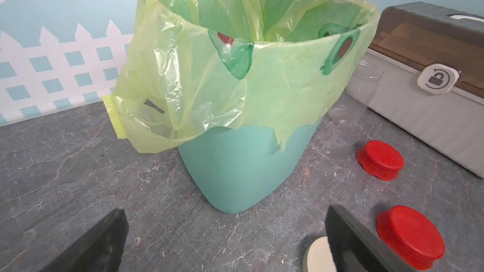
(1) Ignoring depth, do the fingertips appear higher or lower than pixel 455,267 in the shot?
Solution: Higher.
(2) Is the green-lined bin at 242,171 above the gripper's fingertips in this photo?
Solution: Yes.
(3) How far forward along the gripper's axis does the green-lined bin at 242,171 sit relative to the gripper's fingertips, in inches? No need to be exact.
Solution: About 4 in.
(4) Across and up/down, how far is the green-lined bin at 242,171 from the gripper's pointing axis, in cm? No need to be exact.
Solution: Right 2 cm and down 6 cm.
